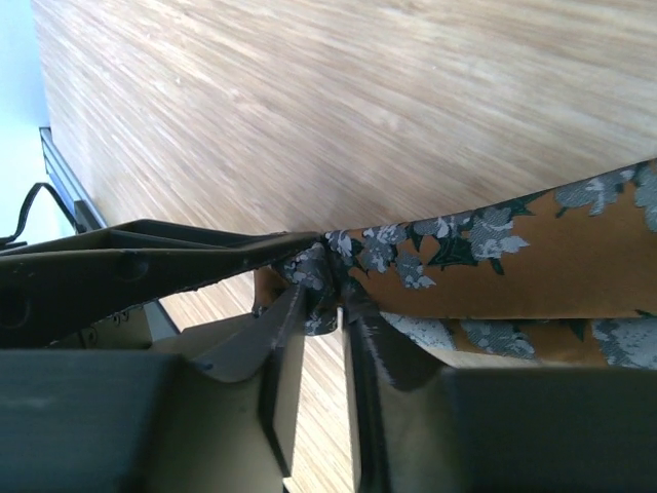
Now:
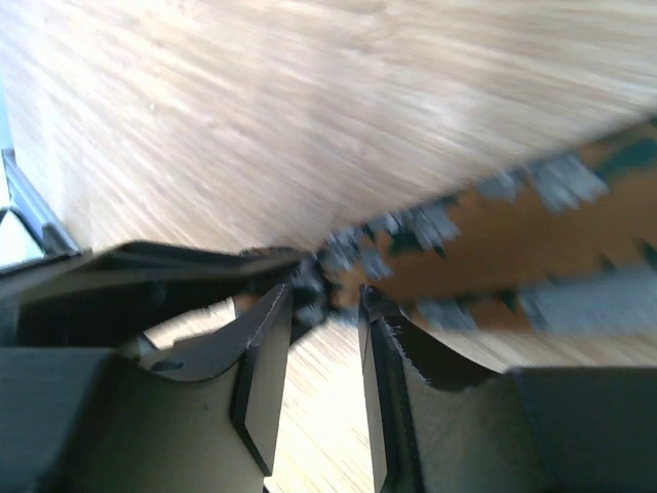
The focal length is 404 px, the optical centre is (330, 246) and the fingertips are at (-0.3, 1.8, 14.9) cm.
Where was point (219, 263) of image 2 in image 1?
[223, 243]
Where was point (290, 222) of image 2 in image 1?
[317, 206]
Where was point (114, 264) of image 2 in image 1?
[113, 241]
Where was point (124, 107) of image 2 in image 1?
[151, 81]
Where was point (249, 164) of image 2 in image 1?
[276, 142]
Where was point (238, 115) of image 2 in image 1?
[265, 88]
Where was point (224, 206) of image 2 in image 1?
[248, 187]
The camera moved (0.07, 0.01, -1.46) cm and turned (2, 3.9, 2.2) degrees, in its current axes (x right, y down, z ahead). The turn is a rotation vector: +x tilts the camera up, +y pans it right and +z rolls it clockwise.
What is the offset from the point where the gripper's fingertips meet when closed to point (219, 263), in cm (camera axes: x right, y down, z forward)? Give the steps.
In image 1: (223, 243)
Lens distortion: too large to triangulate
Estimated depth ~ 16.4 cm
Right of the camera = (x - centre x) * depth / focal length = (219 - 330) * 16.4 / 404 = -4.5 cm
Down from the camera = (y - centre y) * depth / focal length = (263 - 246) * 16.4 / 404 = 0.7 cm
Offset = (right, down, depth) - fingertips = (-4.5, 0.7, 16.4) - (-0.3, 1.8, 14.9) = (-4.2, -1.1, 1.5) cm
If I closed now, would that point be between the fingertips? no
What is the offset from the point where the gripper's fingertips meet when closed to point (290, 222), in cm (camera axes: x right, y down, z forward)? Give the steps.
In image 1: (317, 206)
Lens distortion: small
Without the rotation = (317, 206) rotated by (-2, -3.9, -2.2) degrees = (288, 221)
Parallax in x = 288 - 290 = -2 px, too small to triangulate
Estimated depth ~ 18.8 cm
Right of the camera = (x - centre x) * depth / focal length = (290 - 330) * 18.8 / 404 = -1.9 cm
Down from the camera = (y - centre y) * depth / focal length = (222 - 246) * 18.8 / 404 = -1.1 cm
Offset = (right, down, depth) - fingertips = (-1.9, -1.1, 18.8) - (-0.3, 1.8, 14.9) = (-1.6, -2.9, 3.9) cm
If I closed now, would that point be between the fingertips? no
